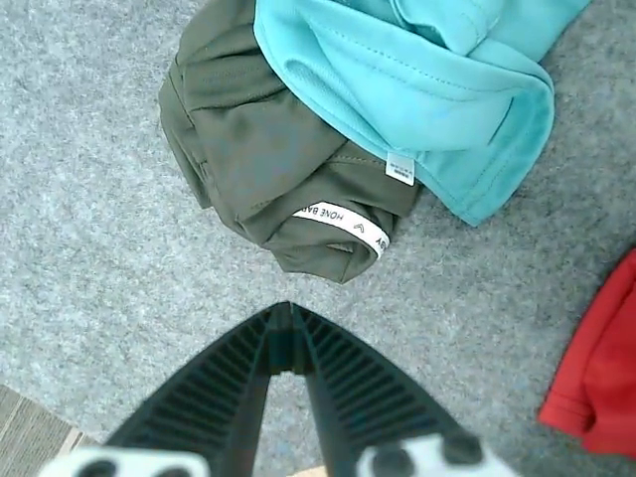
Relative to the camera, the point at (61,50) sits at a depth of 0.241 metres.
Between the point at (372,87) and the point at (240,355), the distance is 0.119 metres.
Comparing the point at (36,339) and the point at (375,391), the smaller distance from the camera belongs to the point at (375,391).
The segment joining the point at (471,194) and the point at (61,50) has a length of 0.229 metres.
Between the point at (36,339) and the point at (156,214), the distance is 0.105 metres.
